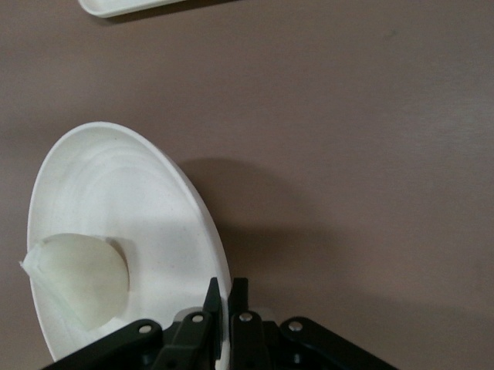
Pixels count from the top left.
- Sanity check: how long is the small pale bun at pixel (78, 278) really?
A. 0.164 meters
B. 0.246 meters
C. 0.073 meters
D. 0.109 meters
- C
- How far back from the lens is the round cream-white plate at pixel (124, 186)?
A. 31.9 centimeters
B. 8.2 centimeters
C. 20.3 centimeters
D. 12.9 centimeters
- C
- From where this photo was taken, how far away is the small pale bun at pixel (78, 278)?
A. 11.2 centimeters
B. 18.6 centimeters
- B
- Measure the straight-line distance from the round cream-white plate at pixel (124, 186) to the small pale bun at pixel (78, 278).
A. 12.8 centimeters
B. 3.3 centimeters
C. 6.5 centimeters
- C
